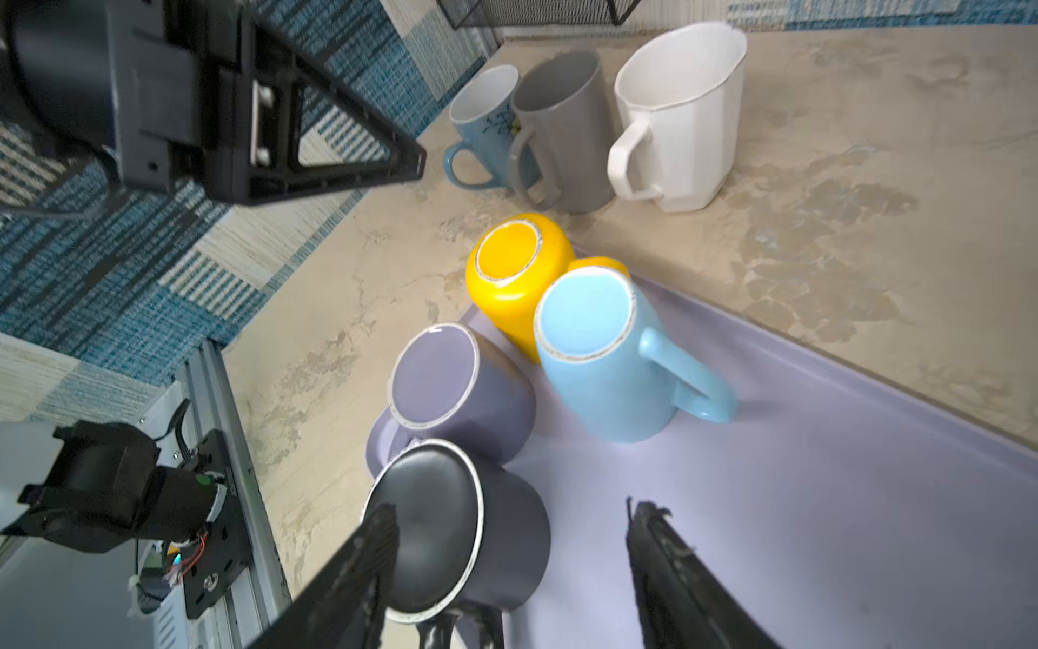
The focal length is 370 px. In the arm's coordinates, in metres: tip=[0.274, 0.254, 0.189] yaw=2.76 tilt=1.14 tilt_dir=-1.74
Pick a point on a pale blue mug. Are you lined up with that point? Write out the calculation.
Pale blue mug: at (625, 377)
Where the gripper would land, going straight down: (624, 568)
Gap right in the image ≈ 0.029 m
Gap up in the image ≈ 0.073 m
Image right, in the arm's axes = (cos(yaw), sin(yaw)) = (cos(2.76), sin(2.76)) = (-0.928, 0.372)
Image up, in the arm's axes = (-sin(yaw), cos(yaw)) = (-0.372, -0.928)
Move = gap right * image right + gap up * image up = 0.029 * (-0.928, 0.372) + 0.073 * (-0.372, -0.928) = (-0.054, -0.057) m
New position = tip + move = (0.274, 0.254) + (-0.054, -0.057) = (0.220, 0.197) m
Distance to move = sqrt((-0.054)^2 + (-0.057)^2) = 0.079 m
Lined up (within 0.02 m)? 0.079 >= 0.02, so no
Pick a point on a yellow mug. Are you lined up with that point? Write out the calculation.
Yellow mug: at (520, 255)
Where the gripper would land, going straight down: (624, 568)
Gap right in the image ≈ -0.022 m
Gap up in the image ≈ 0.163 m
Image right, in the arm's axes = (cos(yaw), sin(yaw)) = (cos(2.76), sin(2.76)) = (-0.928, 0.372)
Image up, in the arm's axes = (-sin(yaw), cos(yaw)) = (-0.372, -0.928)
Move = gap right * image right + gap up * image up = -0.022 * (-0.928, 0.372) + 0.163 * (-0.372, -0.928) = (-0.040, -0.159) m
New position = tip + move = (0.274, 0.254) + (-0.040, -0.159) = (0.234, 0.095) m
Distance to move = sqrt((-0.040)^2 + (-0.159)^2) = 0.164 m
Lined up (within 0.02 m)? 0.164 >= 0.02, so no
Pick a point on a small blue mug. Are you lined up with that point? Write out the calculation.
Small blue mug: at (481, 133)
Where the gripper would land, going straight down: (624, 568)
Gap right in the image ≈ -0.064 m
Gap up in the image ≈ 0.348 m
Image right, in the arm's axes = (cos(yaw), sin(yaw)) = (cos(2.76), sin(2.76)) = (-0.928, 0.372)
Image up, in the arm's axes = (-sin(yaw), cos(yaw)) = (-0.372, -0.928)
Move = gap right * image right + gap up * image up = -0.064 * (-0.928, 0.372) + 0.348 * (-0.372, -0.928) = (-0.070, -0.347) m
New position = tip + move = (0.274, 0.254) + (-0.070, -0.347) = (0.204, -0.093) m
Distance to move = sqrt((-0.070)^2 + (-0.347)^2) = 0.354 m
Lined up (within 0.02 m)? 0.354 >= 0.02, so no
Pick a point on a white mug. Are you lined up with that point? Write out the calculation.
White mug: at (679, 82)
Where the gripper would land, going straight down: (624, 568)
Gap right in the image ≈ 0.114 m
Gap up in the image ≈ 0.300 m
Image right, in the arm's axes = (cos(yaw), sin(yaw)) = (cos(2.76), sin(2.76)) = (-0.928, 0.372)
Image up, in the arm's axes = (-sin(yaw), cos(yaw)) = (-0.372, -0.928)
Move = gap right * image right + gap up * image up = 0.114 * (-0.928, 0.372) + 0.300 * (-0.372, -0.928) = (-0.217, -0.236) m
New position = tip + move = (0.274, 0.254) + (-0.217, -0.236) = (0.057, 0.018) m
Distance to move = sqrt((-0.217)^2 + (-0.236)^2) = 0.321 m
Lined up (within 0.02 m)? 0.321 >= 0.02, so no
